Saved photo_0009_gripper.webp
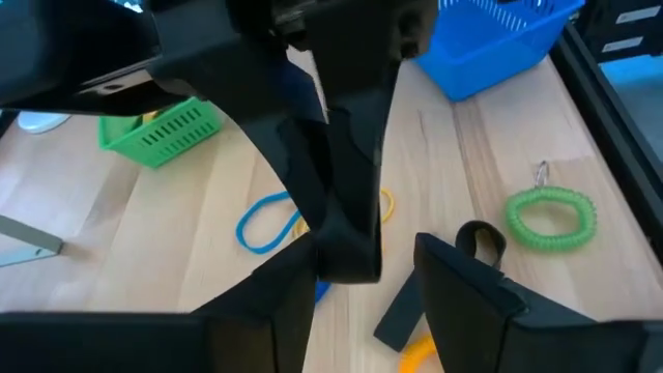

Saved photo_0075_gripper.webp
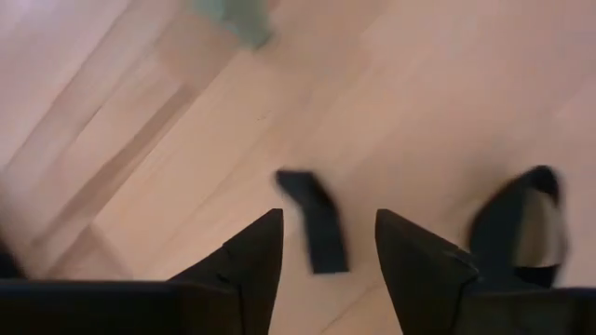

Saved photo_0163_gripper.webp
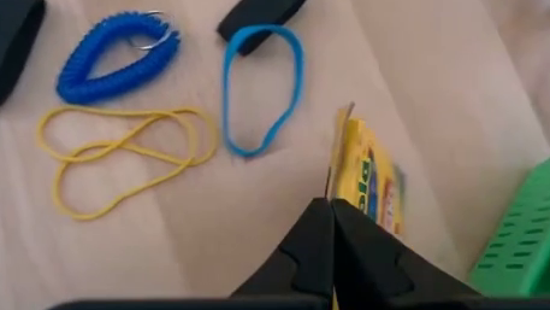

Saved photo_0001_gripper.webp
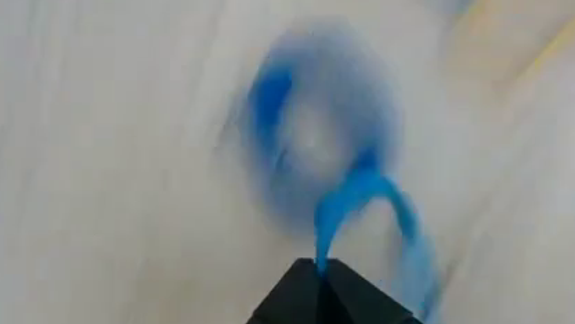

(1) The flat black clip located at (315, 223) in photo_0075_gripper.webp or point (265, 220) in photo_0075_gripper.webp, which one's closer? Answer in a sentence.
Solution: Looking at point (265, 220) in photo_0075_gripper.webp and the flat black clip located at (315, 223) in photo_0075_gripper.webp, what sits nearer the lens is point (265, 220) in photo_0075_gripper.webp.
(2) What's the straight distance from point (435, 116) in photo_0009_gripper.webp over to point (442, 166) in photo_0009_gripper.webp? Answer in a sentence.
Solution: The estimated distance from point (442, 166) in photo_0009_gripper.webp to point (435, 116) in photo_0009_gripper.webp is 2 in.
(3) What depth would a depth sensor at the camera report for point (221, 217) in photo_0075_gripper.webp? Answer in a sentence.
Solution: Point (221, 217) in photo_0075_gripper.webp has a depth from the camera of 7 in.
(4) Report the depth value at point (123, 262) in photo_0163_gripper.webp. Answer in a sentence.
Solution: Measured from the camera, point (123, 262) in photo_0163_gripper.webp is 7 in away.
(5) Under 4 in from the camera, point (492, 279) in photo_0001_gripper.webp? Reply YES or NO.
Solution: NO
